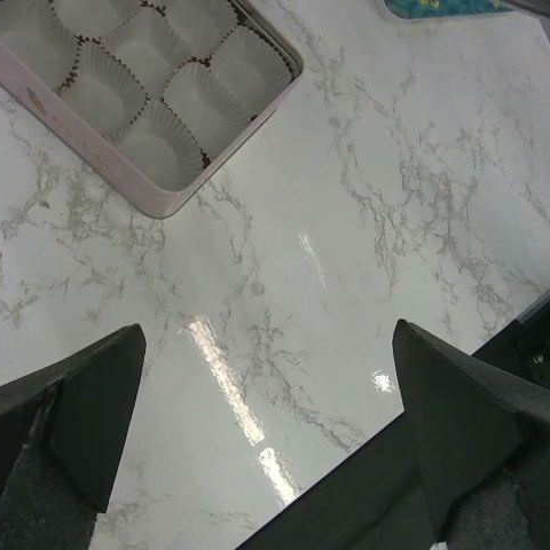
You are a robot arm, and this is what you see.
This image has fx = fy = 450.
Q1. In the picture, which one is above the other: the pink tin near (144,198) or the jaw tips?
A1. the pink tin near (144,198)

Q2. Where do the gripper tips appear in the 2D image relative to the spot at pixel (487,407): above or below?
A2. above

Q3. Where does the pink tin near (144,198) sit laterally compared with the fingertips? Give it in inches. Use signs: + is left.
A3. 3.6

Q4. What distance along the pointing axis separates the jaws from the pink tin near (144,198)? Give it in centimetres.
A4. 17.2

